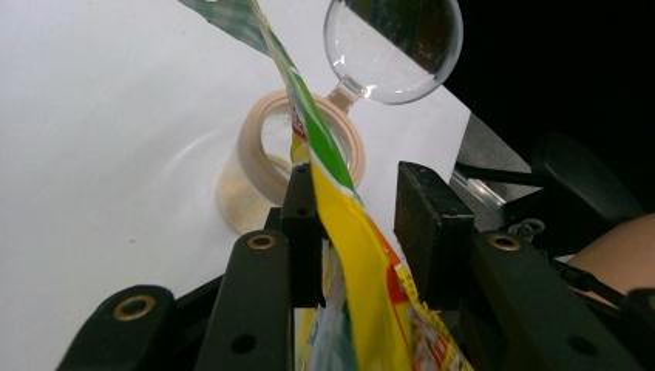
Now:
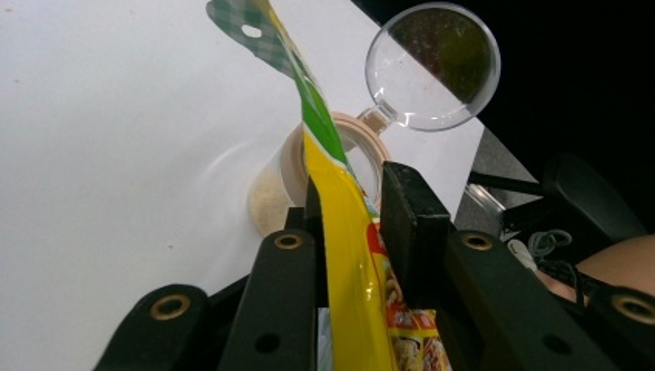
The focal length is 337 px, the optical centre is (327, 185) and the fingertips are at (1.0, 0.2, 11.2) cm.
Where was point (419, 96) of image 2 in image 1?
[383, 67]
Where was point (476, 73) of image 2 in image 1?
[441, 38]
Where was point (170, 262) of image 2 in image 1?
[132, 257]
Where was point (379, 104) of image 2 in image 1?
[343, 79]
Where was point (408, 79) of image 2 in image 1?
[370, 50]
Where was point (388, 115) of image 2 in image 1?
[354, 91]
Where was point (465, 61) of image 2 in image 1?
[429, 26]
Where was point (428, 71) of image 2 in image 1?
[390, 41]
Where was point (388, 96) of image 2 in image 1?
[351, 69]
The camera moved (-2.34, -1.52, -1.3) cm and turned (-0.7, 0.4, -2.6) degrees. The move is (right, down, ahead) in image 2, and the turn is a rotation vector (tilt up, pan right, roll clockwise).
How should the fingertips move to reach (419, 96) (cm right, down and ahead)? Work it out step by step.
Same point in image 1: (383, 67)
Lens distortion: small
Without the rotation = (383, 67) rotated by (0.7, -0.4, 2.6) degrees = (386, 65)
Parallax in x = 386 − 419 = -33 px
Pixels from centre = 386 − 327 = 59 px
Depth = (focal length × move right − pixels from centre × move ahead) / parallax = (337 × (-2.34) − 59 × (-1.3)) / (-33) = (-788.58 − (-76.7)) / (-33) = -711.88 / (-33) = 21.6 cm
Right of the camera = (x − centre x) × depth / focal length = (419 − 327) × 21.6 / 337 = 5.9 cm
Down from the camera = (y − centre y) × depth / focal length = (96 − 185) × 21.6 / 337 = -5.7 cm
Offset = (right, down, depth) − fingertips = (5.9, -5.7, 21.6) − (1.0, 0.2, 11.2) = (4.9, -5.9, 10.4) cm
Between the fingers? no
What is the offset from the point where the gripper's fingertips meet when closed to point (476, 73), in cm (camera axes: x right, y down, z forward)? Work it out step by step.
Same point in image 1: (441, 38)
Lens distortion: small
Without the rotation = (441, 38) rotated by (0.7, -0.4, 2.6) degrees = (446, 39)
Parallax in y = 39 − 73 = -34 px
Pixels from centre = 39 − 185 = -146 px
Depth = (focal length × move down − pixels from centre × move ahead) / parallax = (337 × (-1.52) − (-146) × (-1.3)) / (-34) = (-512.24 − 189.8) / (-34) = -702.04 / (-34) = 20.6 cm
Right of the camera = (x − centre x) × depth / focal length = (476 − 327) × 20.6 / 337 = 9.1 cm
Down from the camera = (y − centre y) × depth / focal length = (73 − 185) × 20.6 / 337 = -6.8 cm
Offset = (right, down, depth) − fingertips = (9.1, -6.8, 20.6) − (1.0, 0.2, 11.2) = (8.1, -7.0, 9.4) cm
Between the fingers? no
